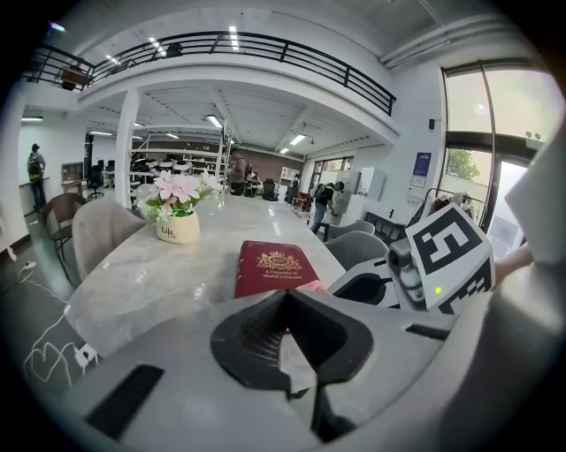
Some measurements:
Operator: The spot at pixel (265, 154) and the spot at pixel (243, 207): distance? Report lengths in cm.
Robot: 476.2 cm.
Operator: does the camera sit more than 17 cm from the spot at pixel (273, 280)
Return a boolean.
Robot: True
Operator: closer one? the spot at pixel (360, 276) / the spot at pixel (330, 318)
Robot: The spot at pixel (330, 318).
Operator: Depth to the spot at pixel (265, 154), please. Report lengths in cm.
Robot: 477.0 cm.
Operator: Farther one, the spot at pixel (261, 106) or the spot at pixel (243, 207)?
Robot: The spot at pixel (261, 106).
Operator: Tell me if the spot at pixel (391, 177) is nearer to the camera than 400 cm. Return a boolean.
Robot: True
Operator: Could you tell me how far apart the spot at pixel (360, 276) and the spot at pixel (391, 177) really are? Report lengths in cm.
Robot: 326.8 cm.
